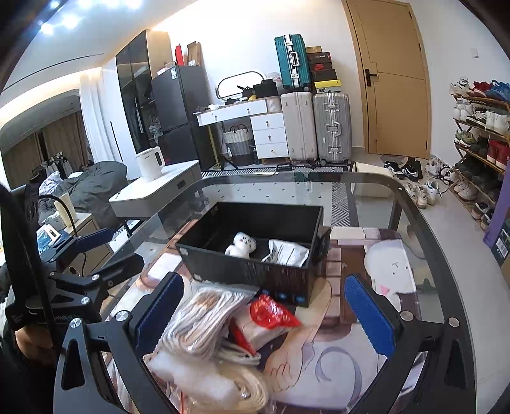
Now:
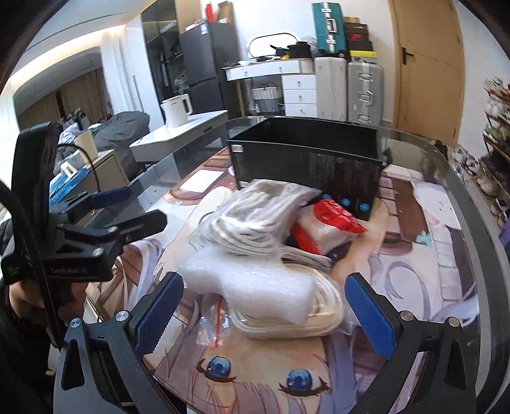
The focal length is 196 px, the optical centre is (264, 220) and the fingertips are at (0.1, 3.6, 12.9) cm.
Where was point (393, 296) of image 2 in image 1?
[322, 379]
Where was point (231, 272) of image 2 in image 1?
[180, 372]
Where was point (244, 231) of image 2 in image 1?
[183, 351]
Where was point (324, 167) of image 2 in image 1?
[256, 272]
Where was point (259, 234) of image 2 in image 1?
[193, 353]
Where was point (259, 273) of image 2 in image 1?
[198, 376]
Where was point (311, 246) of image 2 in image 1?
[245, 344]
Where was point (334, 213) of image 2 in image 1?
[268, 313]
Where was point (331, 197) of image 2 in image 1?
[269, 293]
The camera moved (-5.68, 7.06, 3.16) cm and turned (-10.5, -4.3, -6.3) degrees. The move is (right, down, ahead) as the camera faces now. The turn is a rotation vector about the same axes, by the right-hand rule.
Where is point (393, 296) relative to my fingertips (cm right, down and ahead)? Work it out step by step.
In image 1: (322, 379)
Lens distortion: too large to triangulate
Estimated depth ≈ 13.1 cm
Right of the camera ≈ 11.0 cm
Down from the camera ≈ 6.4 cm
Offset = (right, down, depth) - fingertips = (11.0, 6.4, 13.1) - (0.1, 3.6, 12.9) = (10.9, 2.8, 0.2) cm
Is that point where the fingertips would close? no
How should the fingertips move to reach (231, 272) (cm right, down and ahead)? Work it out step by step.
In image 1: (180, 372)
Lens distortion: too large to triangulate
Estimated depth ≈ 11.7 cm
Right of the camera = (x - centre x) * depth / focal length = (231 - 264) * 11.7 / 196 = -2.0 cm
Down from the camera = (y - centre y) * depth / focal length = (272 - 220) * 11.7 / 196 = 3.1 cm
Offset = (right, down, depth) - fingertips = (-2.0, 3.1, 11.7) - (0.1, 3.6, 12.9) = (-2.1, -0.5, -1.2) cm
Is that point where the fingertips would close? maybe
